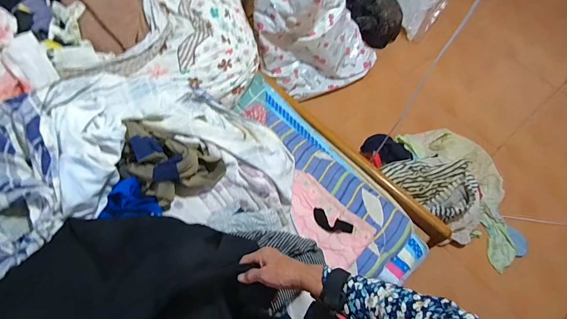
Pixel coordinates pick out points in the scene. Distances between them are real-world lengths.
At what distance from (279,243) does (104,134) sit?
405 millimetres

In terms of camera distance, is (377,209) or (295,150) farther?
(295,150)

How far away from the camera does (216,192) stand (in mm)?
746

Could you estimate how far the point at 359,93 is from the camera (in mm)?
1882

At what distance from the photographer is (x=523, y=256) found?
1.424m

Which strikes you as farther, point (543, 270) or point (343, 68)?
point (343, 68)

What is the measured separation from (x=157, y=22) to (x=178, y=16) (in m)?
0.106

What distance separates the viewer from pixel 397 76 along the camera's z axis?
2030mm

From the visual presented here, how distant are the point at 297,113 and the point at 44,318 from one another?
0.848 m

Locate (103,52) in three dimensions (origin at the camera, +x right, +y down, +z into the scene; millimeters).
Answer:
(-462, -275, 865)

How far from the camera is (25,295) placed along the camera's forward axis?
0.573m

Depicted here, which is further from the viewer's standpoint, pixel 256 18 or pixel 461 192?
pixel 256 18

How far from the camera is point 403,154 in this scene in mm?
1442

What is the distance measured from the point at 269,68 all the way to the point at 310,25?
311 millimetres

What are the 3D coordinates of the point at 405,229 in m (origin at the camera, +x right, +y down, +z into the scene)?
(0.341, 0.197, 0.947)

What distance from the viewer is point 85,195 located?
64.6 cm

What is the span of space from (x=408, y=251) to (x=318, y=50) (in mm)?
1035

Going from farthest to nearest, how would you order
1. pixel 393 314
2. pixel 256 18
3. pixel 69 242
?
pixel 256 18, pixel 69 242, pixel 393 314

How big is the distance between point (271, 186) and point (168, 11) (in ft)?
2.119

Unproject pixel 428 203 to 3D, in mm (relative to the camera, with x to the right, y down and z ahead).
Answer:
(551, 168, 1285)

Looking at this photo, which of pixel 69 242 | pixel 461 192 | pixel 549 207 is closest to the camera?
pixel 69 242

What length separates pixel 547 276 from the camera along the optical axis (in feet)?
4.601

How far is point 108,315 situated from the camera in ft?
1.932
